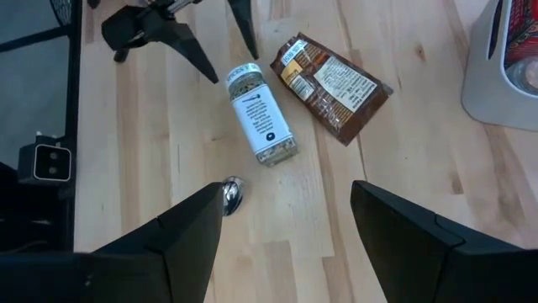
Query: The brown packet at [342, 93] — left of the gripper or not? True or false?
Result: False
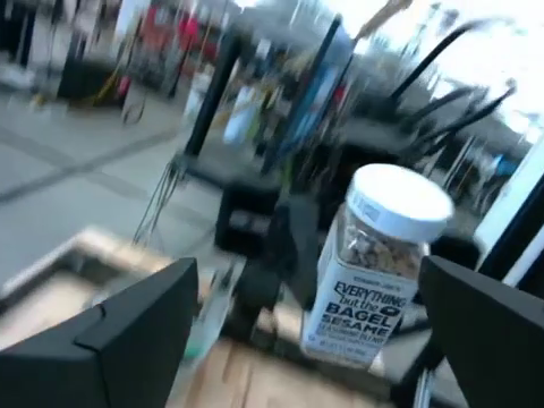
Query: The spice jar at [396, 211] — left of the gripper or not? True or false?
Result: False
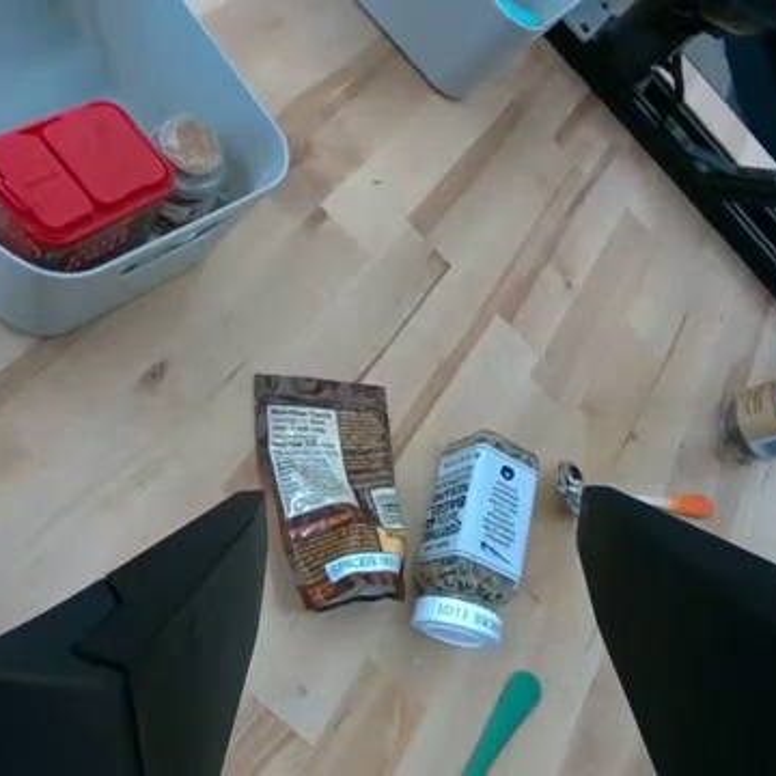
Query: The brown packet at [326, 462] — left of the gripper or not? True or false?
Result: True
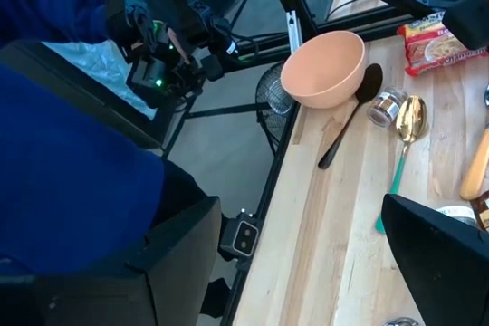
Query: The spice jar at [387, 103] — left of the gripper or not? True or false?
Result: False
